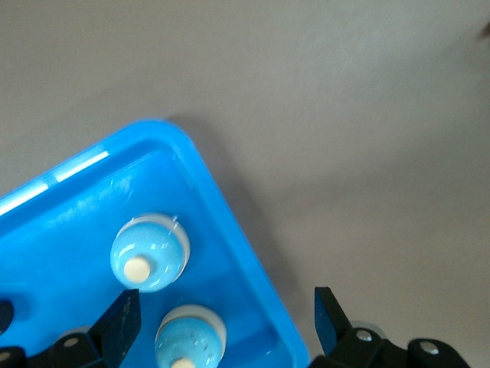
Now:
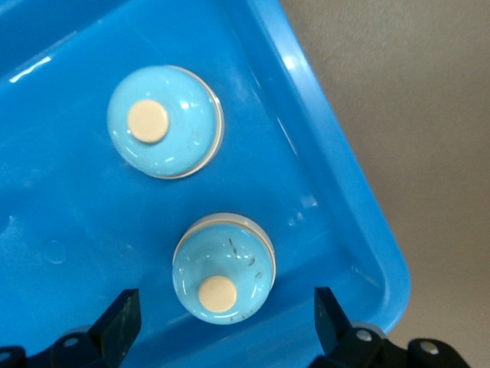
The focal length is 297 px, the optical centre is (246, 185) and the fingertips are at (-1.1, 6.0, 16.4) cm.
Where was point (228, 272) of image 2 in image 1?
[190, 355]
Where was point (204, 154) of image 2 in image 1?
[176, 275]
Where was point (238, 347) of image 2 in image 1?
out of view
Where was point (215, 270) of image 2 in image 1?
[181, 353]
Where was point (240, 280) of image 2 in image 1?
[197, 360]
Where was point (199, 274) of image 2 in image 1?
[170, 356]
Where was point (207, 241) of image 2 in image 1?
[176, 332]
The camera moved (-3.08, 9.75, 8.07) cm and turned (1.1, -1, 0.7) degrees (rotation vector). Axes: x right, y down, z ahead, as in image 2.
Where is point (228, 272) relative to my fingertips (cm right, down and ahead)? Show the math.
In image 1: (190, 355)
Lens distortion: small
Without the rotation = (190, 355) rotated by (-1.1, 1, -0.7) degrees = (197, 363)
Shift in y = 363 - 272 = 91 px
Pixels from centre = 363 - 185 = 178 px
Depth = (focal length * move down - pixels from centre * move ahead) / shift = (297 * 9.75 - 178 * 8.07) / 91 = (2895.75 - 1436.46) / 91 = 1459.29 / 91 = 16.0 cm
Right of the camera = (x - centre x) * depth / focal length = (228 - 246) * 16.0 / 297 = -1.0 cm
Down from the camera = (y - centre y) * depth / focal length = (272 - 185) * 16.0 / 297 = 4.7 cm
From the fingertips = (right, down, depth) - fingertips = (-1.0, 4.7, 16.0) - (-1.1, 6.0, 16.4) = (0.1, -1.3, -0.4) cm
If I closed now, would that point be between the fingertips? maybe
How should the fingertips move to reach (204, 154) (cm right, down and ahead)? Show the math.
In image 1: (176, 275)
Lens distortion: small
Without the rotation = (176, 275) rotated by (-1.1, 1, -0.7) degrees = (182, 282)
Shift in y = 282 - 154 = 128 px
Pixels from centre = 282 - 185 = 97 px
Depth = (focal length * move down - pixels from centre * move ahead) / shift = (297 * 9.75 - 97 * 8.07) / 128 = (2895.75 - 782.79) / 128 = 2112.96 / 128 = 16.5 cm
Right of the camera = (x - centre x) * depth / focal length = (204 - 246) * 16.5 / 297 = -2.3 cm
Down from the camera = (y - centre y) * depth / focal length = (154 - 185) * 16.5 / 297 = -1.7 cm
From the fingertips = (right, down, depth) - fingertips = (-2.3, -1.7, 16.5) - (-1.1, 6.0, 16.4) = (-1.2, -7.7, 0.1) cm
If I closed now, would that point be between the fingertips? no
